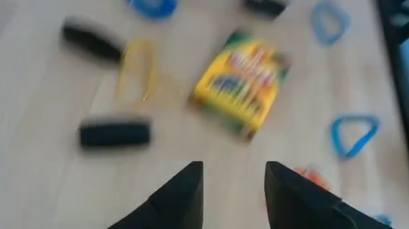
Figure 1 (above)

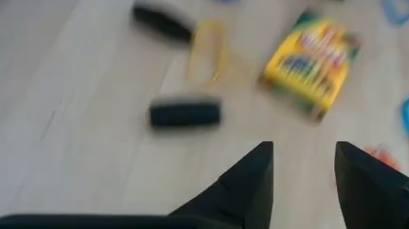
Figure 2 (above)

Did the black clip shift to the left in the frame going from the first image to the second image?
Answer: no
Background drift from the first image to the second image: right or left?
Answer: right
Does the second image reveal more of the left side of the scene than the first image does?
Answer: yes
